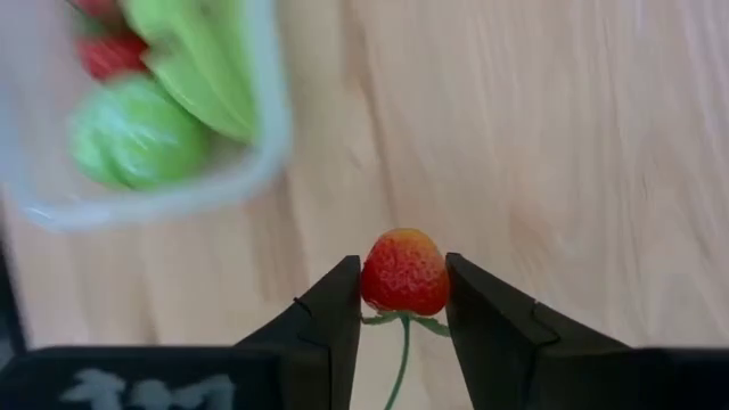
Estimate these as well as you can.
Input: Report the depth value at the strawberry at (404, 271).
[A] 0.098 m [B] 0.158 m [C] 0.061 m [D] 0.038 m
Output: A
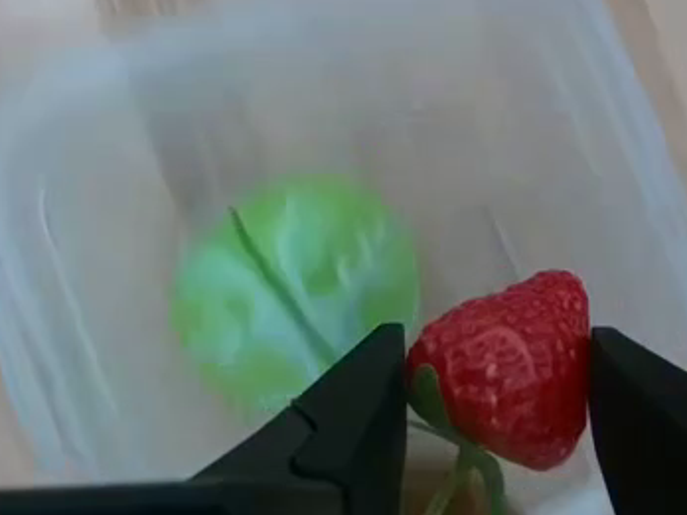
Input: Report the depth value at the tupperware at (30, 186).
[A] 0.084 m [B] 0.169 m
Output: B
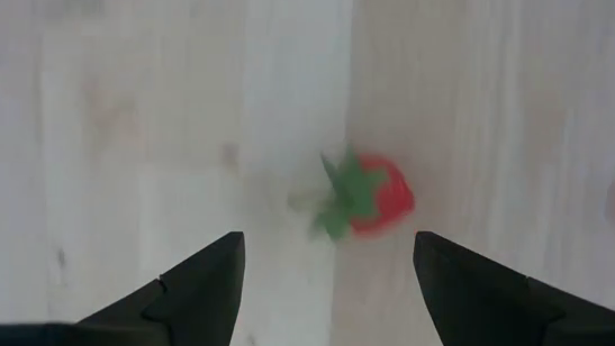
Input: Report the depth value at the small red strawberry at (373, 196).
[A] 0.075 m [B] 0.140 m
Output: B
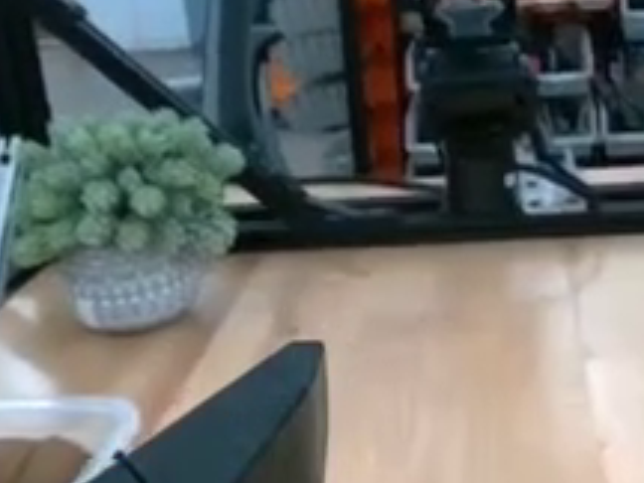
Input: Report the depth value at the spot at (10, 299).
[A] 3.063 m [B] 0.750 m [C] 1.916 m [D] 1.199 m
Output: B
